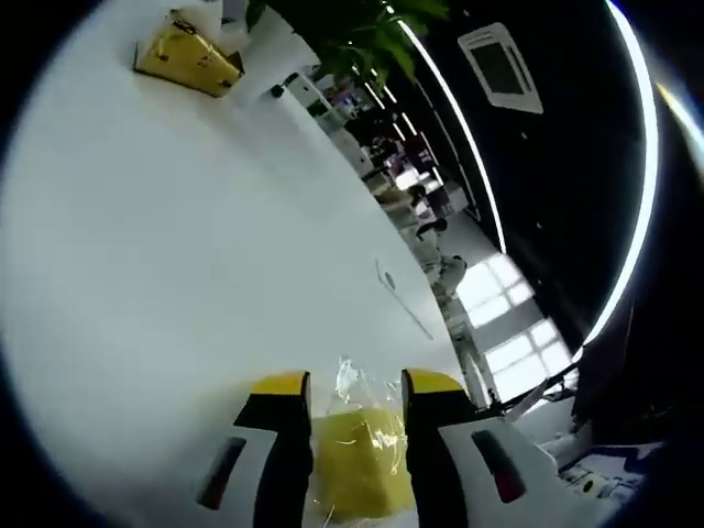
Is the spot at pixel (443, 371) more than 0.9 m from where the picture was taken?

nope

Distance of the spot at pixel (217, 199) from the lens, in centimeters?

13.9 cm

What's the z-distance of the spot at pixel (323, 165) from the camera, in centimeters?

46.6 cm

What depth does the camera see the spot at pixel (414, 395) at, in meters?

0.080 m

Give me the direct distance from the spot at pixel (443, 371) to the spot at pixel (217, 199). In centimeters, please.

57.6 cm

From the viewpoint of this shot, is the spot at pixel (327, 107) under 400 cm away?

yep

